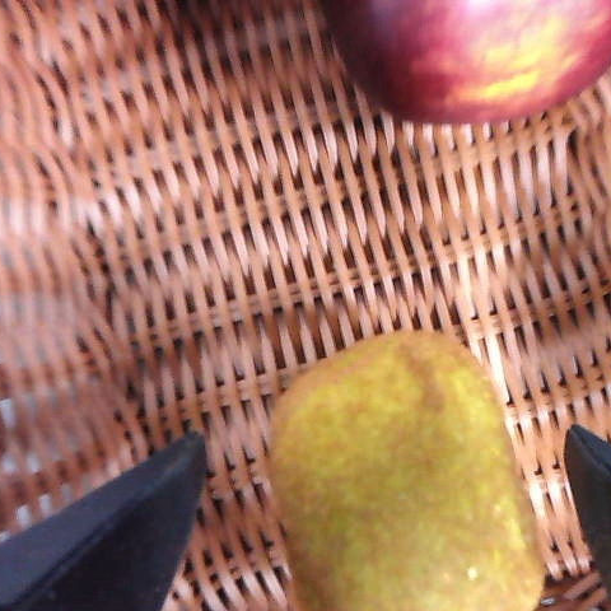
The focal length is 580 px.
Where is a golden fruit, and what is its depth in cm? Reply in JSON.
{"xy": [404, 498], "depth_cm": 10.7}
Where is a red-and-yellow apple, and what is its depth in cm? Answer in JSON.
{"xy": [480, 43], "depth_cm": 10.5}
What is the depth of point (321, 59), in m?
0.151
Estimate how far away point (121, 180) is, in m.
0.149
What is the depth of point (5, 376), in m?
0.122
